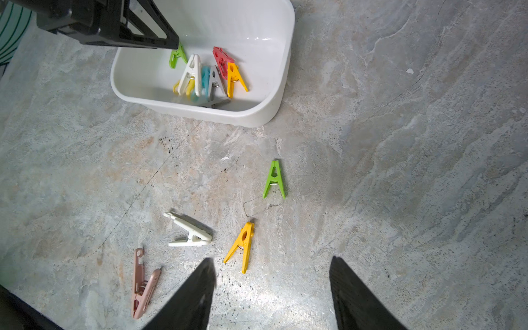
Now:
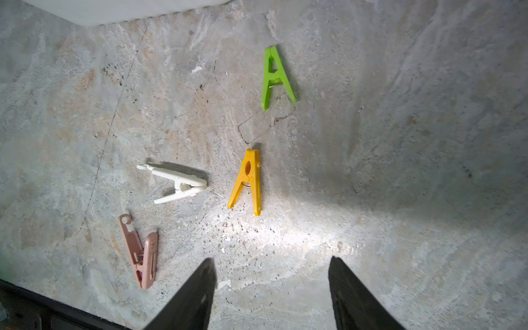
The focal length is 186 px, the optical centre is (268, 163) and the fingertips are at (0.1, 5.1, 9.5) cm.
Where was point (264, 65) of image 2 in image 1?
[269, 169]
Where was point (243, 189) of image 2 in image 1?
[237, 250]
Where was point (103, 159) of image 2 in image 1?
[137, 200]
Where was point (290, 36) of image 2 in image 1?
[288, 156]
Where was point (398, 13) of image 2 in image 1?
[352, 162]
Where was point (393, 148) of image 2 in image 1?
[342, 245]
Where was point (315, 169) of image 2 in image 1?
[290, 247]
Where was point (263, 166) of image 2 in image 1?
[255, 236]
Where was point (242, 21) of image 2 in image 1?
[261, 139]
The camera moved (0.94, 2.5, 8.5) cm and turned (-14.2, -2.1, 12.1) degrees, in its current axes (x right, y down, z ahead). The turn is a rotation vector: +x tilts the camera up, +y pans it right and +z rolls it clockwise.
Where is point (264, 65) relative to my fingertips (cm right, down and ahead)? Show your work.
Match in image 1: (269, 169)
Lens distortion: small, but non-square pixels can throw off triangulation
Depth by eye ≈ 15.9 cm
Right of the camera ≈ -0.4 cm
Down from the camera ≈ -7.8 cm
Offset = (right, down, depth) − fingertips = (-0.4, -7.8, 15.9) − (0.1, 5.1, 9.5) = (-0.5, -12.9, 6.4) cm
Between the fingers? no
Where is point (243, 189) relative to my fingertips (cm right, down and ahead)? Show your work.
Match in image 1: (237, 250)
Lens distortion: small, but non-square pixels can throw off triangulation
Depth by eye ≈ 18.0 cm
Right of the camera = (x − centre x) × depth / focal length = (243 − 268) × 18.0 / 186 = -2.4 cm
Down from the camera = (y − centre y) × depth / focal length = (189 − 163) × 18.0 / 186 = 2.5 cm
Offset = (right, down, depth) − fingertips = (-2.4, 2.5, 18.0) − (0.1, 5.1, 9.5) = (-2.5, -2.6, 8.5) cm
Between the fingers? no
